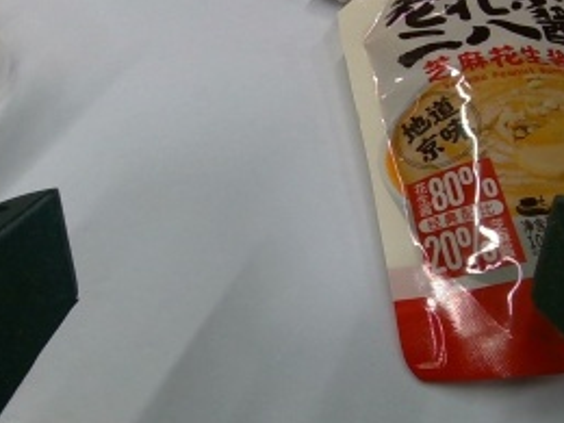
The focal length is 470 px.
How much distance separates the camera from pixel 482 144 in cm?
12.9

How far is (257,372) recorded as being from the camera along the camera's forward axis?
0.123m

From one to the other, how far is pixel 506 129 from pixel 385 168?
0.111 feet

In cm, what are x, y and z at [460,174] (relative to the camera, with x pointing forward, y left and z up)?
(12.8, -4.8, 1.0)

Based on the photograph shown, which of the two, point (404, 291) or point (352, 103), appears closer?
point (404, 291)

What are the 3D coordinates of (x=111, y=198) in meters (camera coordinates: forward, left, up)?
(0.154, 0.057, 0.004)

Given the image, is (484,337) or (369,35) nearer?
(484,337)

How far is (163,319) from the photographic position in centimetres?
13.2

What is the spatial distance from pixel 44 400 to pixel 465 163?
0.429 ft

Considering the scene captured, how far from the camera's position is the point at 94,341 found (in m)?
0.131

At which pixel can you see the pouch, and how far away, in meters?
[482,163], 0.127 meters

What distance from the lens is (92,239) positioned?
0.147 m

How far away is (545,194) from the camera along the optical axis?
0.120m

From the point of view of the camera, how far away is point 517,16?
15.3 cm

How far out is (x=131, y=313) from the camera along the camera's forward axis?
5.28 inches

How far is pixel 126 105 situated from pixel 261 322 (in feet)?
0.323

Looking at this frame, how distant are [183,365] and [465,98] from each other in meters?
0.109

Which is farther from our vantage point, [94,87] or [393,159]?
[94,87]
